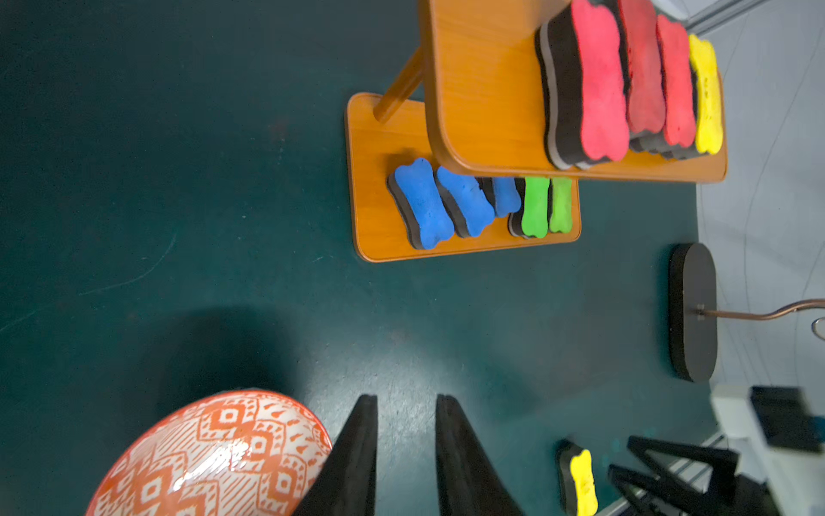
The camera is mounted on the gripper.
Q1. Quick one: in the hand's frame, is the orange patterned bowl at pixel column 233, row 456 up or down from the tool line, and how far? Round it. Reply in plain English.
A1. Roughly 11 centimetres down.

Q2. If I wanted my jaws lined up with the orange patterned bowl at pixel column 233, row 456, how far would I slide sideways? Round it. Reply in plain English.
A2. Probably 12 centimetres to the left.

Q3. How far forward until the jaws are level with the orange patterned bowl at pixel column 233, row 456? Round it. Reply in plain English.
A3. Still 5 centimetres.

